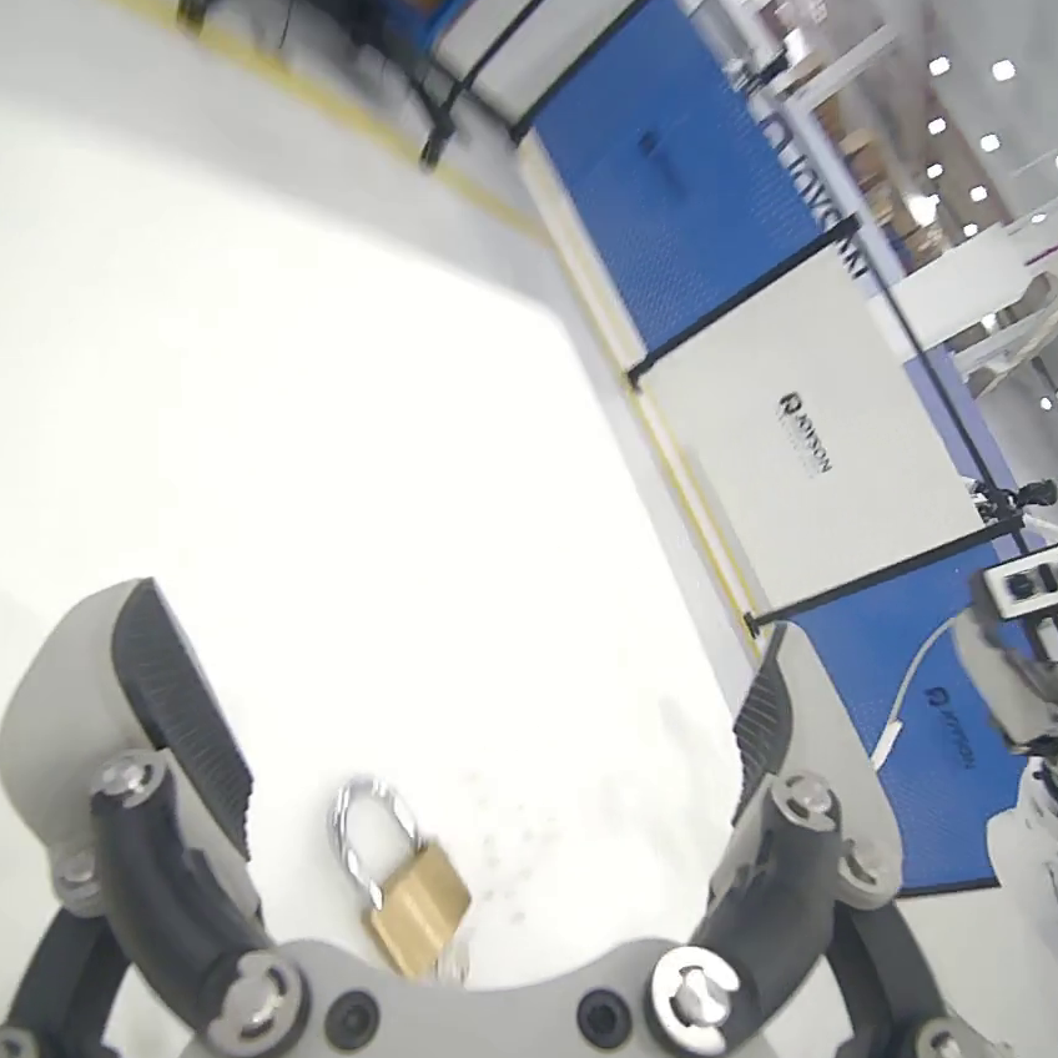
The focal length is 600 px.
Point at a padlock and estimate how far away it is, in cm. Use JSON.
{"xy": [409, 916], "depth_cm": 23.5}
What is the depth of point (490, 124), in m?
2.901
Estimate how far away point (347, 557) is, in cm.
28.4
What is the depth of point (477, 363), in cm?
44.7
